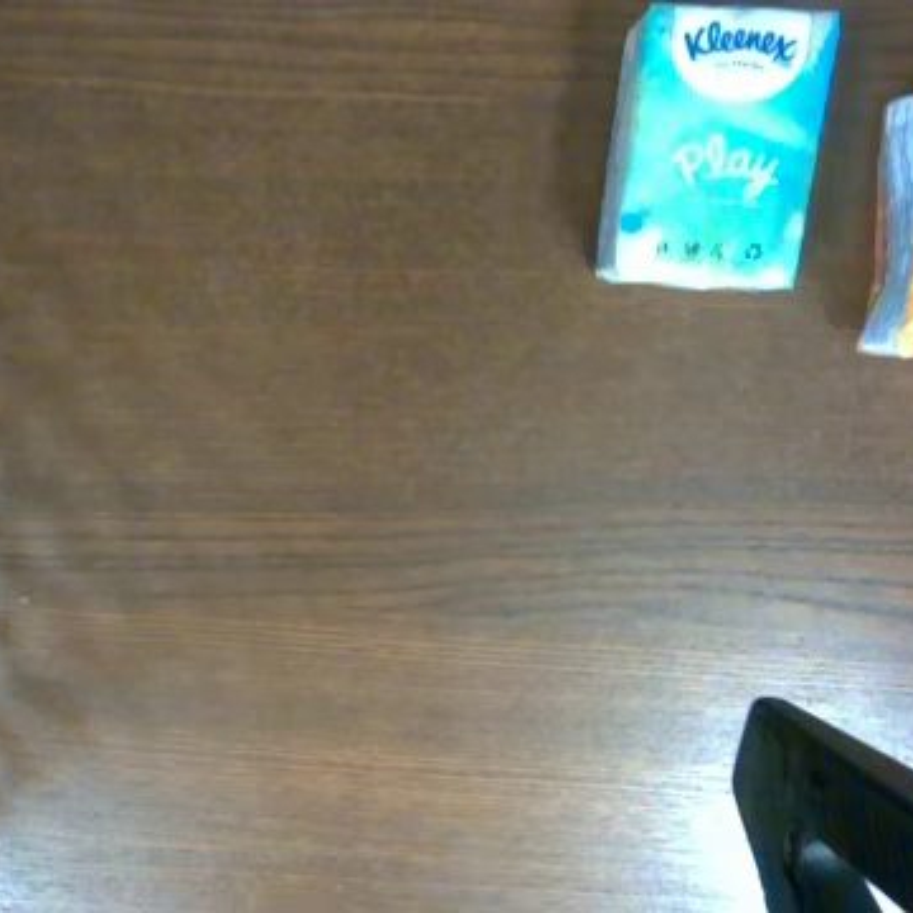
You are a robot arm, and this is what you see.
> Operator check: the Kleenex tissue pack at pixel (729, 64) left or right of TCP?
I'm going with right.
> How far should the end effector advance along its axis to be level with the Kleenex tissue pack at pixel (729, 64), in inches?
About 7.1 inches.
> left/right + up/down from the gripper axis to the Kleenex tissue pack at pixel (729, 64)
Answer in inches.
You'd move 4.3 inches to the right and 2.8 inches up.
